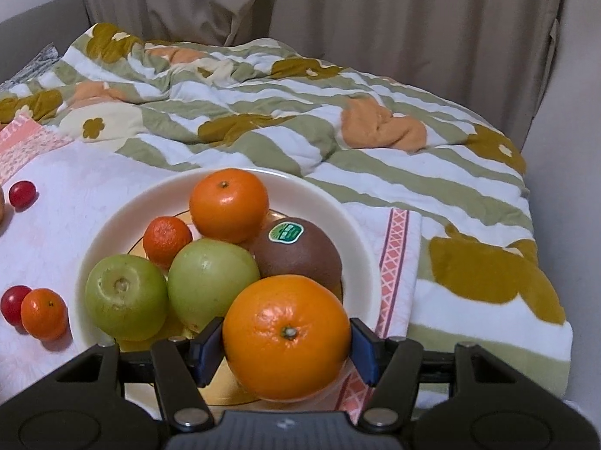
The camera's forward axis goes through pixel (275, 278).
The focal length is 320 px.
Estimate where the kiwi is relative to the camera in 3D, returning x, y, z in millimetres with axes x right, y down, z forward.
(5, -1, 190)

